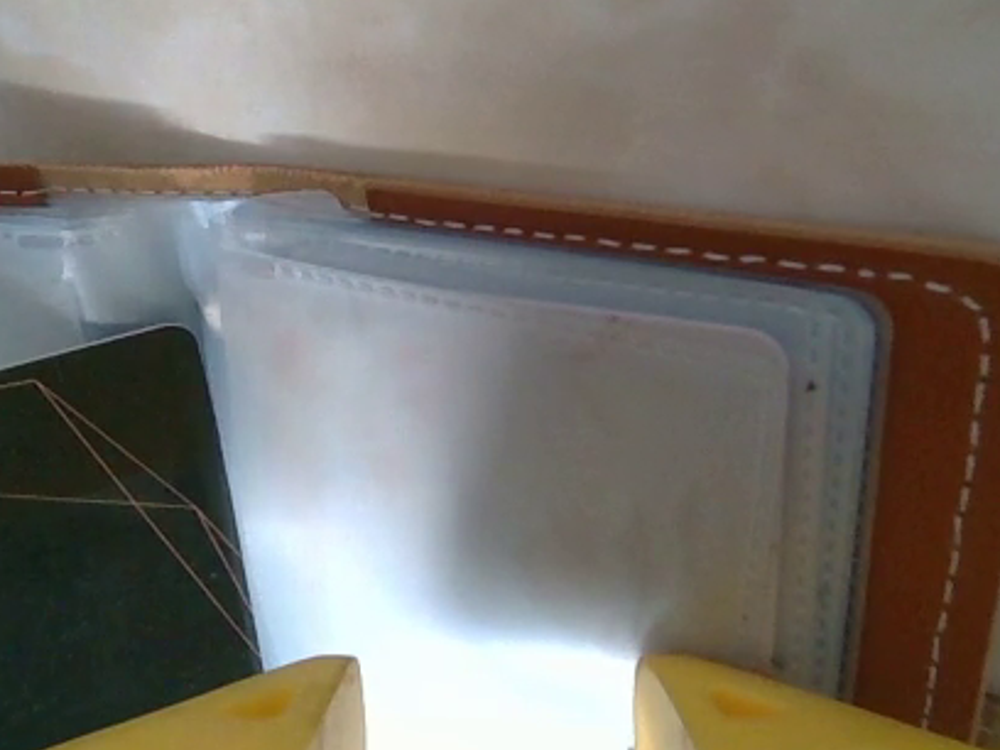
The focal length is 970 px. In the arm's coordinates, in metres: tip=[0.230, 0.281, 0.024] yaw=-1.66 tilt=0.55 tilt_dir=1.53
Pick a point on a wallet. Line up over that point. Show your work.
Wallet: at (523, 422)
Going straight down, the gripper lands at: (534, 660)
Offset right in the image ≈ -0.001 m
Offset up in the image ≈ 0.028 m
Image right, in the arm's axes = (cos(yaw), sin(yaw)) = (cos(-1.66), sin(-1.66)) = (-0.089, -0.996)
Image up, in the arm's axes = (-sin(yaw), cos(yaw)) = (0.996, -0.089)
Move = offset right × image right + offset up × image up = -0.001 × (-0.089, -0.996) + 0.028 × (0.996, -0.089) = (0.028, -0.001) m
Target = tip + move = (0.230, 0.281) + (0.028, -0.001) = (0.258, 0.280) m
Length of the move = √(0.028² + (-0.001)²) = 0.028 m
Lined up before the move (within 0.02 m)? 0.028 ≥ 0.02, so no
